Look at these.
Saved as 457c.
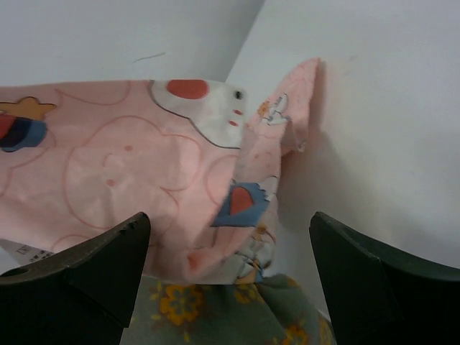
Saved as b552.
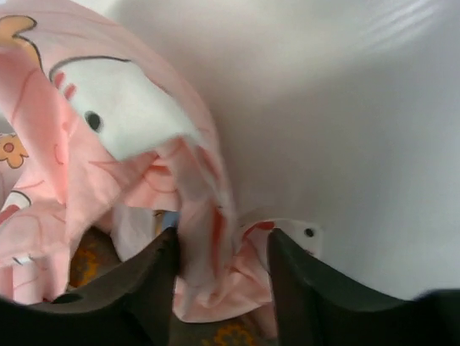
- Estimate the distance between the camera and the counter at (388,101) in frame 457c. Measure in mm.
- 255 mm.
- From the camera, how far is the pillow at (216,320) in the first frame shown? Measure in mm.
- 149 mm.
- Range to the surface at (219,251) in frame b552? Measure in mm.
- 141 mm.
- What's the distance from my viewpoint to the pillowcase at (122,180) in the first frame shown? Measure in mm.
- 153 mm.
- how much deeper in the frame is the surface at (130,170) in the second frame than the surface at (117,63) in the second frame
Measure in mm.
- 35 mm.
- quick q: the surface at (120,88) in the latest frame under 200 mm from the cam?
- Yes.
